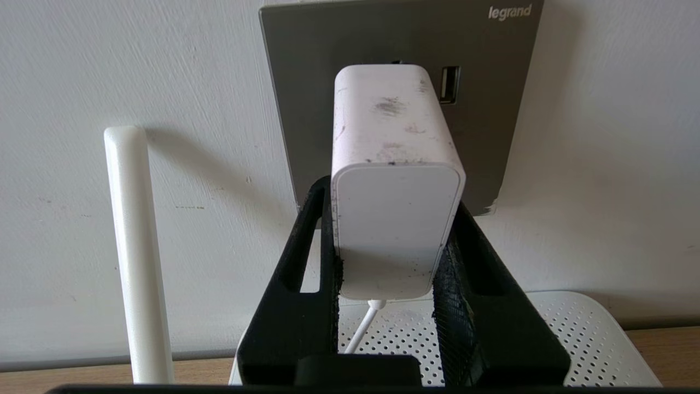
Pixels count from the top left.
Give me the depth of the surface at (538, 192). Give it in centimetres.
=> Somewhere near 16.4 centimetres.
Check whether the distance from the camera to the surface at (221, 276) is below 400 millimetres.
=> Yes.
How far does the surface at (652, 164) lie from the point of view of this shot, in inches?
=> It's 6.2 inches away.
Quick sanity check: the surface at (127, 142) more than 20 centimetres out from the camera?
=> No.
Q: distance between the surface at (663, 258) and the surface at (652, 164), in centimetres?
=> They're about 7.5 centimetres apart.
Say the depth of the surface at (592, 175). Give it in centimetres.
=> Depth: 15.9 centimetres.
